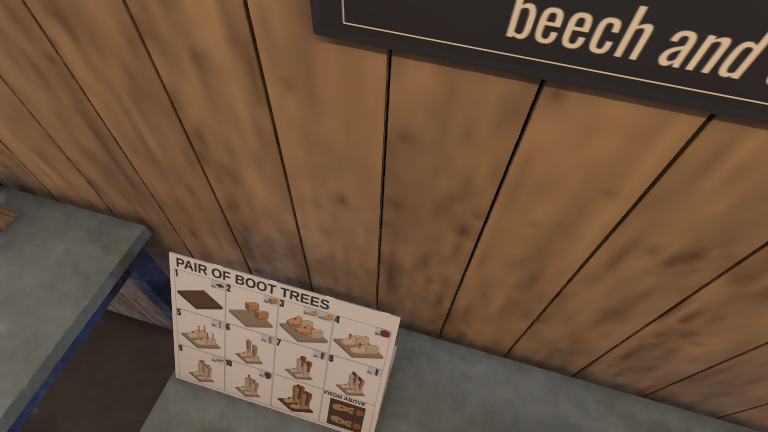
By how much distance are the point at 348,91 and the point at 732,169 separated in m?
0.397

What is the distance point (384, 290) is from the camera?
841mm

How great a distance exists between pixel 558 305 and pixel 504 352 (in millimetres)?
266

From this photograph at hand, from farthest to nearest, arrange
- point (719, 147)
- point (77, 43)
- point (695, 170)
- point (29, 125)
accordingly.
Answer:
1. point (29, 125)
2. point (77, 43)
3. point (695, 170)
4. point (719, 147)

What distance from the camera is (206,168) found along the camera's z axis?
26.40 inches

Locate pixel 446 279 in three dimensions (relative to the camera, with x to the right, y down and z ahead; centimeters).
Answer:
(11.0, 11.2, 73.7)

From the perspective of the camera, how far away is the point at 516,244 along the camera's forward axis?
602mm

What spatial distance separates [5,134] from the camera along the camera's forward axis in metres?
0.767

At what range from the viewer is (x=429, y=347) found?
0.920 metres

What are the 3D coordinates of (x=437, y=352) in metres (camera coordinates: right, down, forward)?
(0.117, 0.298, 0.914)

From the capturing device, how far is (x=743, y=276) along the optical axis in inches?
20.65

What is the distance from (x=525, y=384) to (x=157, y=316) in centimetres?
131.4

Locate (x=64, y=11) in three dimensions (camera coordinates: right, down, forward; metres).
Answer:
(-0.374, -0.240, 0.491)

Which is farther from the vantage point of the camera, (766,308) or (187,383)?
(187,383)

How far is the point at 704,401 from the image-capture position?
2.739 ft

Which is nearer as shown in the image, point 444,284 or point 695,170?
point 695,170

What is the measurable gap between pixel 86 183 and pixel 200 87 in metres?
0.484

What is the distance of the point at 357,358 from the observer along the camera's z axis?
73.2 cm

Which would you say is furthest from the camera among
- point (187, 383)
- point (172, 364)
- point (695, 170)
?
point (172, 364)

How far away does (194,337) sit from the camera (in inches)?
31.59

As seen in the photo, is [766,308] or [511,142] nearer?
[511,142]

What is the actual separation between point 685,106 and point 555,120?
0.107 metres

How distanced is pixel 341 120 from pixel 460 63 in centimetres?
17.0
